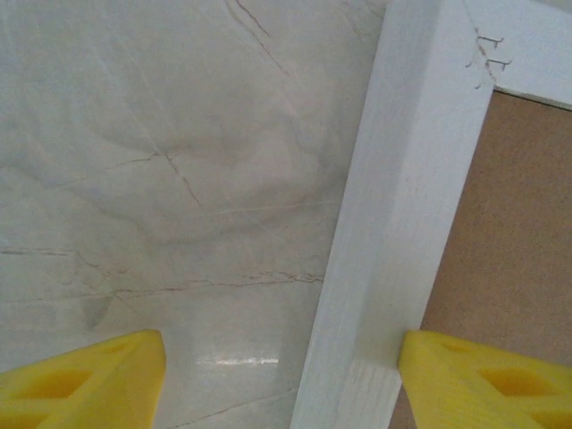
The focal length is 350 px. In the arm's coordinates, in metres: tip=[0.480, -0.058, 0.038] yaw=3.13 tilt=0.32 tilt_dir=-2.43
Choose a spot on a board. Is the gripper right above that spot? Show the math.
Board: pixel (519, 232)
Going straight down, the gripper lands at: (270, 317)
Gap right in the picture: about 0.079 m
Gap up in the picture: about 0.024 m
Picture right, in the arm's axes = (cos(yaw), sin(yaw)) = (cos(3.13), sin(3.13)) = (-1.000, 0.012)
Picture up, in the arm's axes = (-sin(yaw), cos(yaw)) = (-0.012, -1.000)
Move = gap right * picture right + gap up * picture up = 0.079 * (-1.000, 0.012) + 0.024 * (-0.012, -1.000) = (-0.079, -0.023) m
New position = tip + move = (0.480, -0.058) + (-0.079, -0.023) = (0.401, -0.081) m
Distance to move = sqrt((-0.079)^2 + (-0.023)^2) = 0.082 m
Lined up (within 0.02 m)? 0.082 >= 0.02, so no
